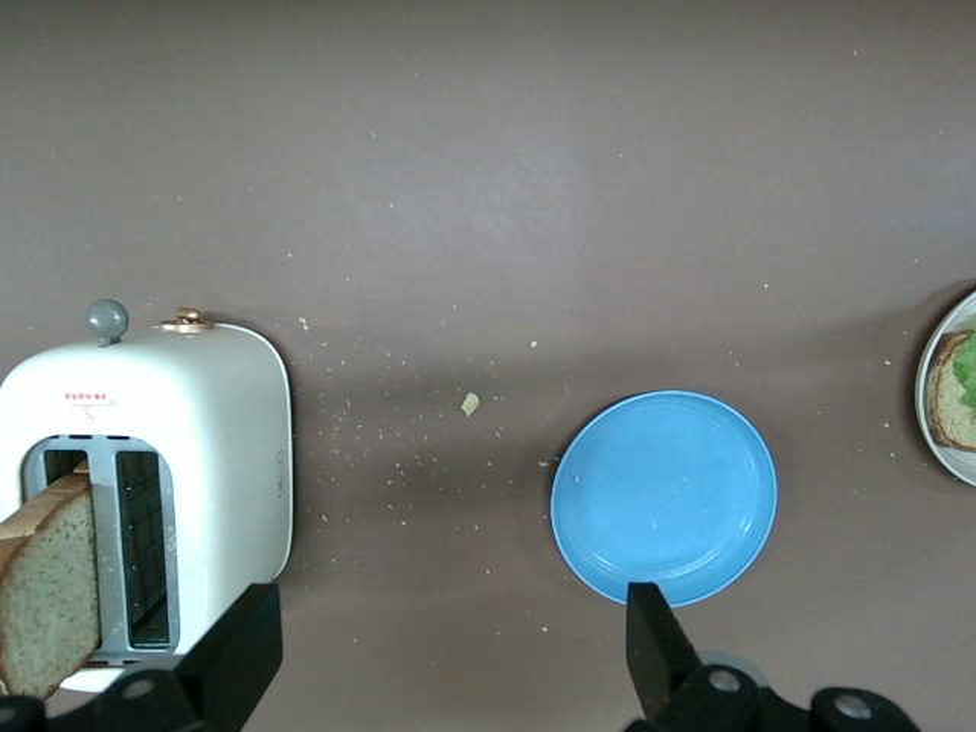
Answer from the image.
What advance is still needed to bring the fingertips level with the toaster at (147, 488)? Approx. 21.4 cm.
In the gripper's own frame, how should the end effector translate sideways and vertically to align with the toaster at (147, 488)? 21.5 cm to the left, 3.2 cm down.
